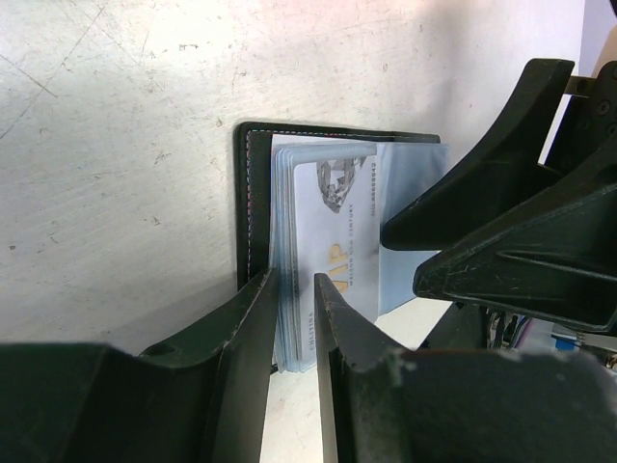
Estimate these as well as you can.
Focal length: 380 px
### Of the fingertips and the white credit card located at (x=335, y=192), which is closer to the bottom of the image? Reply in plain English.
The fingertips are closer to the bottom edge than the white credit card located at (x=335, y=192).

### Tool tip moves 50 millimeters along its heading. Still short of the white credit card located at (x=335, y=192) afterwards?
No.

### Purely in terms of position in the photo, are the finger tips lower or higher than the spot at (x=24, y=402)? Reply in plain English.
The finger tips are higher in the photo.

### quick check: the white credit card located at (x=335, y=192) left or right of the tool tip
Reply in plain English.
I'd say right.

